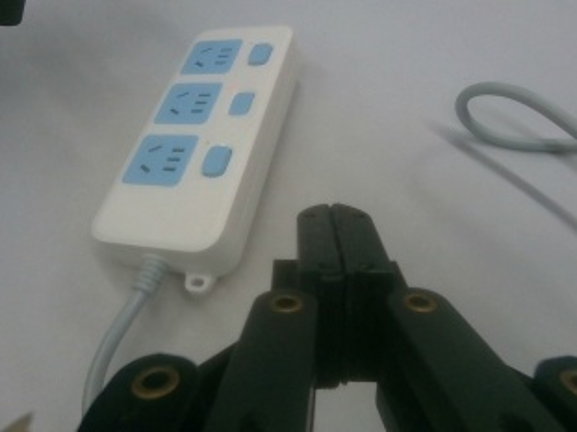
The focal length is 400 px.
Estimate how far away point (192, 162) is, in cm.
20.5
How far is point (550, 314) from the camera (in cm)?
19.6
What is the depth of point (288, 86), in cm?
25.2
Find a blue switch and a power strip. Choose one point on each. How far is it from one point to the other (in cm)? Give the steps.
Blue switch: pixel (219, 152), depth ≈ 20.2 cm
Power strip: pixel (179, 206), depth ≈ 19.1 cm
Offset in the image plane ≈ 3.2 cm
Depth offset = 20.2 − 19.1 = 1.1 cm
Straight-line distance = √(offset in the image plane² + depth offset²) = √(3.2² + 1.1²) = 3.4 cm
